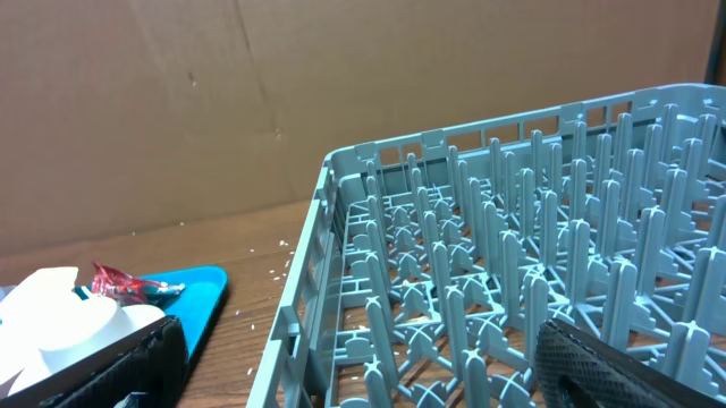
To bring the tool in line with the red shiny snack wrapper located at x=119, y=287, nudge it left.
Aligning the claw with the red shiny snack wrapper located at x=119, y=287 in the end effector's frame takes 0.28 metres left and 0.19 metres down.
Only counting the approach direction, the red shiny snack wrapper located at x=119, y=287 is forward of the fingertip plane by 0.27 metres.
